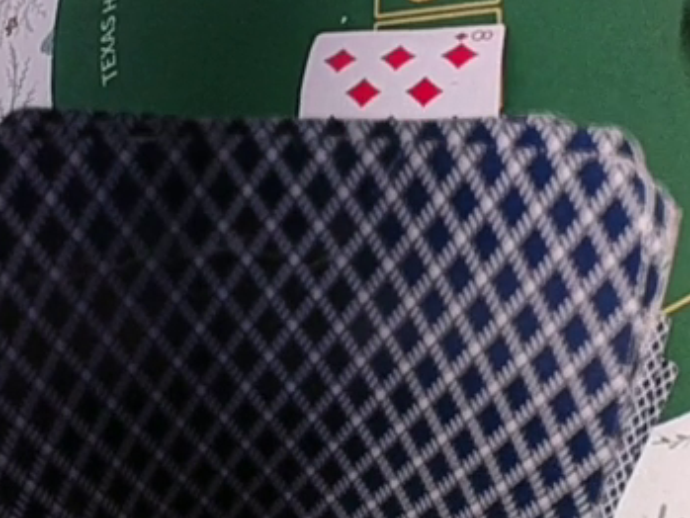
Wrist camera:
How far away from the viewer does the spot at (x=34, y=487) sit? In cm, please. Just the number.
5.3
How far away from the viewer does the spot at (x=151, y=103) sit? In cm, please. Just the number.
32.3
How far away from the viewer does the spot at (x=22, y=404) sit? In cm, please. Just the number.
5.2
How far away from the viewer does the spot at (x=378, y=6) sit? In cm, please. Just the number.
27.5
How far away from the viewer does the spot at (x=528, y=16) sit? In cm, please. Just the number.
24.6
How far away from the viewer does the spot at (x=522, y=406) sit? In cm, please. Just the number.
5.3
